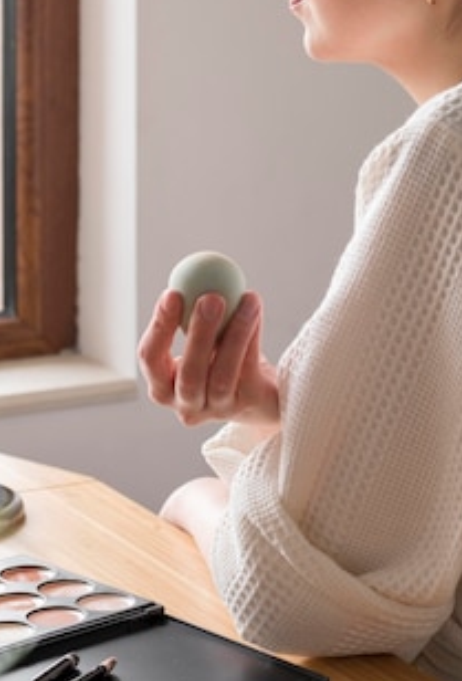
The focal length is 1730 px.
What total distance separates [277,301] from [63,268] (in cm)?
32

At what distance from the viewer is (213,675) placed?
3.84 feet

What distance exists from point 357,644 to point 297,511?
98 millimetres

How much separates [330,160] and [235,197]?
0.17 m

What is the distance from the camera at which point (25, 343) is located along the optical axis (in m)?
2.58

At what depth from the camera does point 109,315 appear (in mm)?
2542

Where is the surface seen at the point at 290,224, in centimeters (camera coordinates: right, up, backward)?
(9, 17, -258)

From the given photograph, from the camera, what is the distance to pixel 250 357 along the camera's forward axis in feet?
4.27

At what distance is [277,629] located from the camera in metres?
1.19

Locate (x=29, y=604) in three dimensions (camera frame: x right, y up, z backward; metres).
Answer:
(-0.15, -0.20, -1.31)

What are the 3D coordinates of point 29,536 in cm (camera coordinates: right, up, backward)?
(-17, -17, -150)

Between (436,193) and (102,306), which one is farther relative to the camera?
(102,306)

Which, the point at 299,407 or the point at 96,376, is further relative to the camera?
the point at 96,376

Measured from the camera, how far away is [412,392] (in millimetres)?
1156

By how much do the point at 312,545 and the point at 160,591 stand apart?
0.66 feet

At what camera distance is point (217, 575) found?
4.07 ft

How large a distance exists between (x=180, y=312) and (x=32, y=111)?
1322mm

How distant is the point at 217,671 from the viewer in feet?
3.87

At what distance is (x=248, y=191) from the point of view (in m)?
2.53

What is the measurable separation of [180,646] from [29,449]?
125 cm
